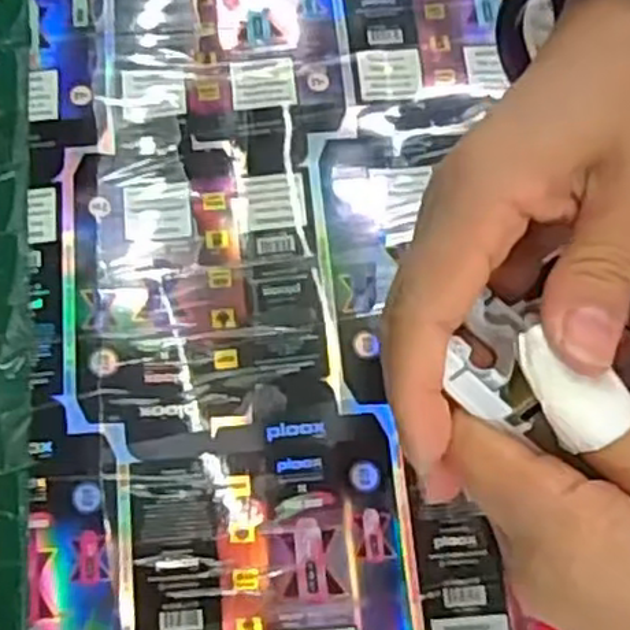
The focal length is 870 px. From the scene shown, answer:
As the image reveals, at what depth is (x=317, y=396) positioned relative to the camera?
0.477m

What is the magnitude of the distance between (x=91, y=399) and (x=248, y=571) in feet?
0.407

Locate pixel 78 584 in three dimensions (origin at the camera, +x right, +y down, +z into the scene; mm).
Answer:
(-120, 136, 432)

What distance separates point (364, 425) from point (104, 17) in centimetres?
30.5

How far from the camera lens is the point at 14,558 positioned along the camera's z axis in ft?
1.439

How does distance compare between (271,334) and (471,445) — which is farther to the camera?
(271,334)

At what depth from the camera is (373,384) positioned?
481 mm

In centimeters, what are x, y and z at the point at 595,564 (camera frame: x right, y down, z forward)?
(6.7, 6.0, 21.2)

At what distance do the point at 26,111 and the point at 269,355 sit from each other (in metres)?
0.212

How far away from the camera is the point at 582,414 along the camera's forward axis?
0.752 ft

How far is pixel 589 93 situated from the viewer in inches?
9.33

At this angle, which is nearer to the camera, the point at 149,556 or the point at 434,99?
the point at 149,556

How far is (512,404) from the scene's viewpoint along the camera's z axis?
24.3 cm

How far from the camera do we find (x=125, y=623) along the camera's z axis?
429mm

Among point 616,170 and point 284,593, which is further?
point 284,593

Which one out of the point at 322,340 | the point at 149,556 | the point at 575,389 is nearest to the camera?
the point at 575,389

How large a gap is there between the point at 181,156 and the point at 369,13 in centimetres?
15.7

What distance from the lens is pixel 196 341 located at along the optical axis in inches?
19.07

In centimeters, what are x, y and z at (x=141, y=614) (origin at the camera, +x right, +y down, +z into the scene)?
(-8.8, 15.1, 43.3)

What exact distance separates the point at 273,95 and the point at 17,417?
0.807 feet

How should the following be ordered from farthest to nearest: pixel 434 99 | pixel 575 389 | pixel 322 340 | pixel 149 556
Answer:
1. pixel 434 99
2. pixel 322 340
3. pixel 149 556
4. pixel 575 389

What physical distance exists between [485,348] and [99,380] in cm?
26.3

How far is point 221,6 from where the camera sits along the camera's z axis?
557 mm
